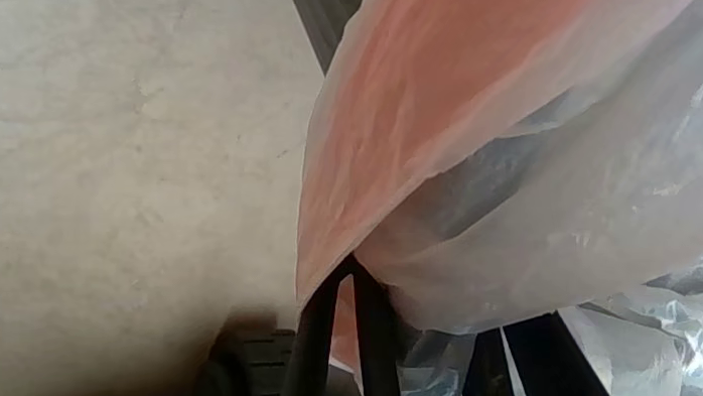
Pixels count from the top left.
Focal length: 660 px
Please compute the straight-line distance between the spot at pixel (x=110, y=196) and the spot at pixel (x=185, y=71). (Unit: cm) about 9.7 centimetres
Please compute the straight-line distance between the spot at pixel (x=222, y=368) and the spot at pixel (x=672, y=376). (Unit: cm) about 37.5 centimetres
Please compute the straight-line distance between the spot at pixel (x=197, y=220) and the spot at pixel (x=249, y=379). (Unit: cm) about 11.5 centimetres
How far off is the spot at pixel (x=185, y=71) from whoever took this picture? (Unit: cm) about 37.0 centimetres
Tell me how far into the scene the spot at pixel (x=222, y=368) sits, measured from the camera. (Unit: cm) about 47.3 centimetres
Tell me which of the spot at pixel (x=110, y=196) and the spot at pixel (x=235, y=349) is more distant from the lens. the spot at pixel (x=235, y=349)
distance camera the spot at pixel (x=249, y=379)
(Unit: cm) about 44.7 centimetres
